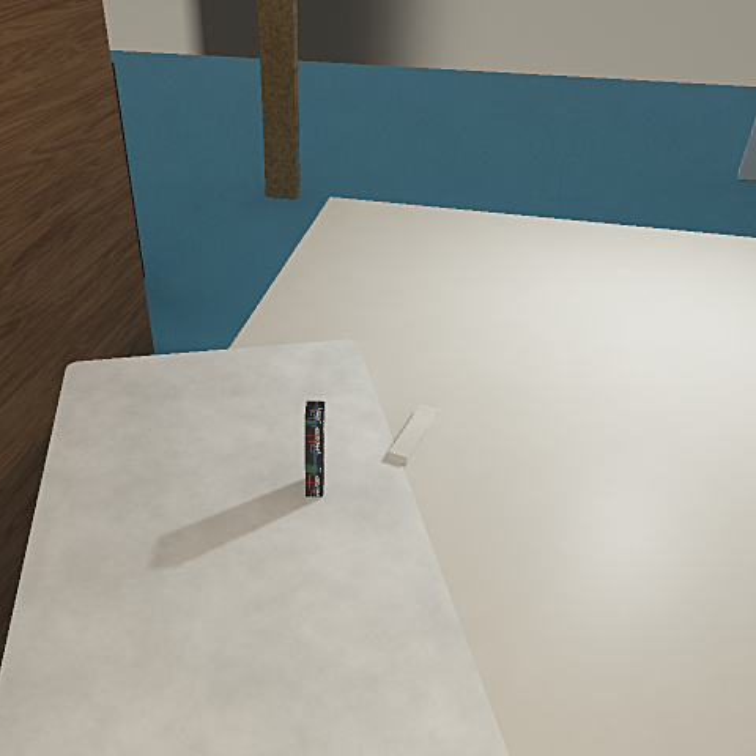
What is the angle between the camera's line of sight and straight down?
about 55°

